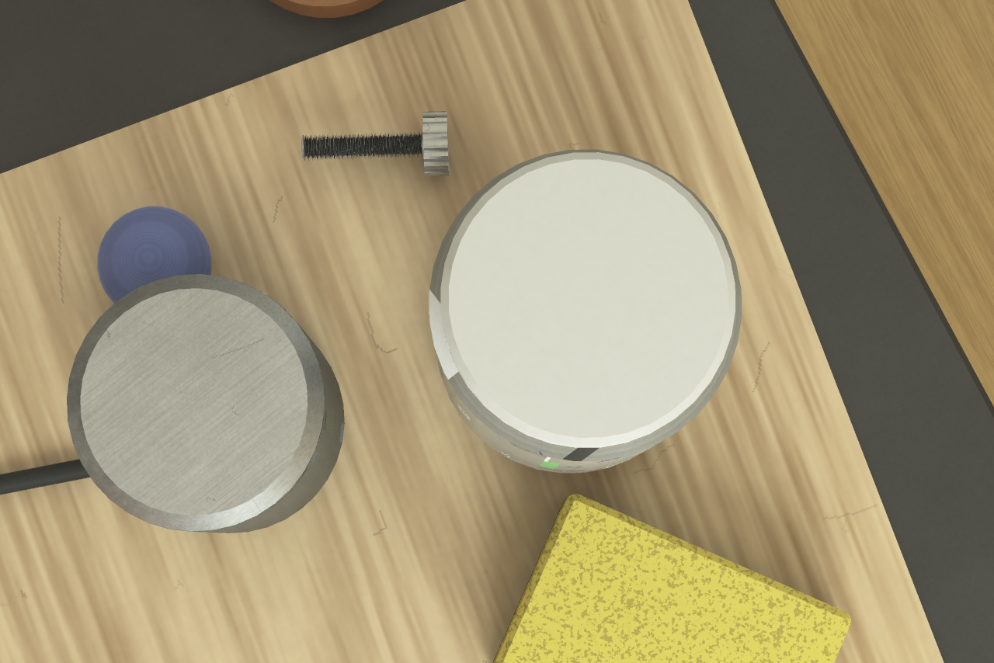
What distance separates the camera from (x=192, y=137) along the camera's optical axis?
87.7 cm

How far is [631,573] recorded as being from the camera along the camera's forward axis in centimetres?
83.6

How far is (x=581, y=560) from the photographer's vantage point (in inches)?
32.92

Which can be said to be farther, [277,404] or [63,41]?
[63,41]

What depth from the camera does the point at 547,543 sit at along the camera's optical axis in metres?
0.838

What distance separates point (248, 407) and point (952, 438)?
0.770 ft

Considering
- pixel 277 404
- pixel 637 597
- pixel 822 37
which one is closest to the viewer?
pixel 277 404

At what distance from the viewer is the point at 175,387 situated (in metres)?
0.750

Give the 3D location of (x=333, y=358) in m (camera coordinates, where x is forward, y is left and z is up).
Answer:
(0.873, 0.049, -0.008)

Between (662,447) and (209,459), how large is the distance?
17.4 cm

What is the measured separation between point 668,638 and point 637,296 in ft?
0.490

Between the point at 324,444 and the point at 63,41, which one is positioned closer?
the point at 324,444

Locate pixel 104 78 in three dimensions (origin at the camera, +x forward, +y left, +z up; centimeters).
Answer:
(88.0, 11.7, 7.6)

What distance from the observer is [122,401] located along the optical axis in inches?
29.49

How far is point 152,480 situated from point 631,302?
13.1 centimetres

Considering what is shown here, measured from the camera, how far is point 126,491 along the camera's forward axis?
0.748 meters

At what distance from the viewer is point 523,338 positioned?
2.363 ft

